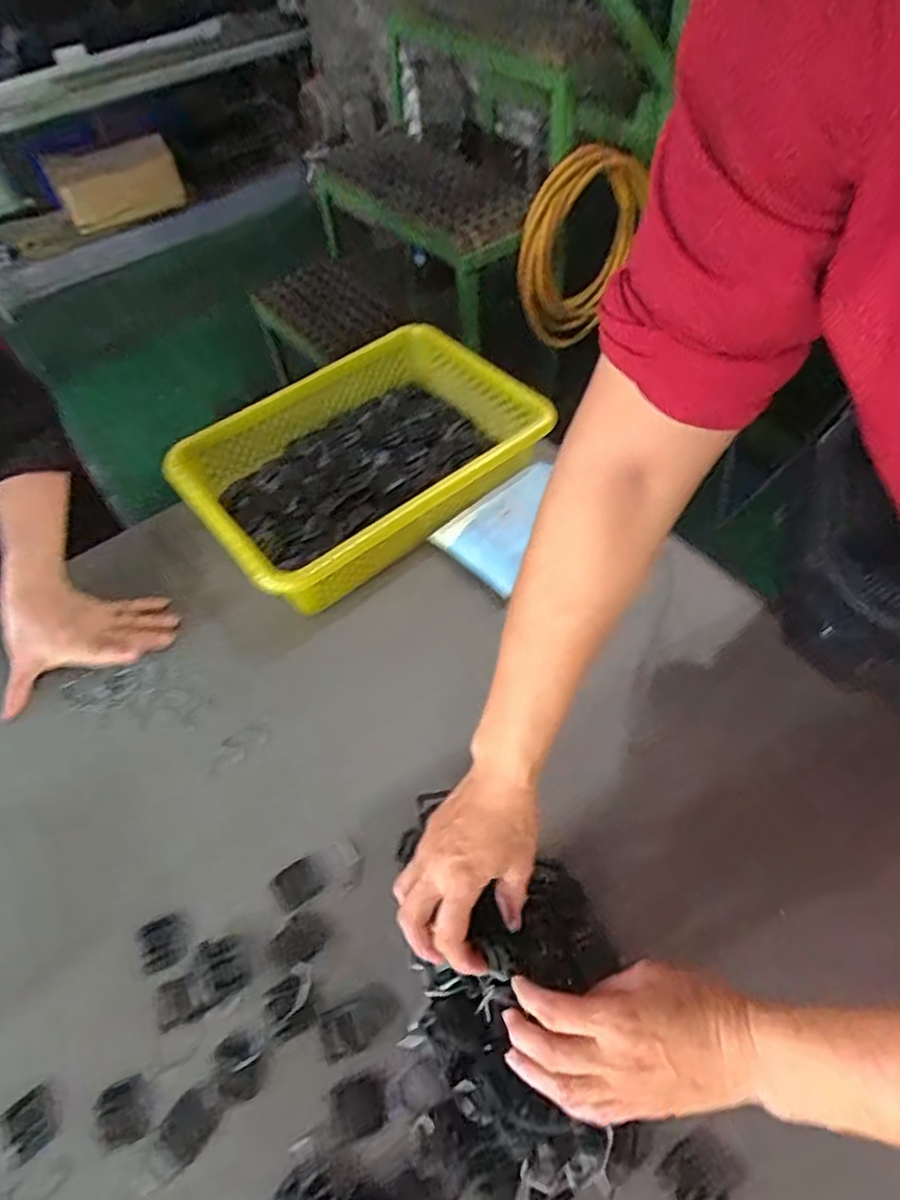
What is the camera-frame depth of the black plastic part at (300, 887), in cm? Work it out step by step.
Edge pixels: (275, 899), (320, 869)
Real size across the view ≈ 4.2 cm
Size in the image = √((320 - 275)² + (899 - 869)²) = 54 px
Focal length ≈ 650 px
Depth = focal length · real size / size in the image = 650 · 4.2 / 54 = 50.6 cm
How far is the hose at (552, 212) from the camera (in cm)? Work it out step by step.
Edge pixels: (618, 148), (536, 338)
Real size across the view ≈ 46.5 cm
Size in the image = √((618 - 536)² + (338 - 148)²) = 207 px
Depth = focal length · real size / size in the image = 650 · 46.5 / 207 = 146.0 cm
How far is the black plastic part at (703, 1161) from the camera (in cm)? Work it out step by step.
Edge pixels: (654, 1170), (742, 1170)
Real size across the view ≈ 5.3 cm
Size in the image = 742 - 654 = 88 px
Depth = focal length · real size / size in the image = 650 · 5.3 / 88 = 39.1 cm
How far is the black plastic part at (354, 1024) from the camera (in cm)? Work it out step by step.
Edge pixels: (321, 1045), (397, 999)
Real size across the view ≈ 6.2 cm
Size in the image = √((397 - 321)² + (1045 - 999)²) = 89 px
Depth = focal length · real size / size in the image = 650 · 6.2 / 89 = 45.3 cm
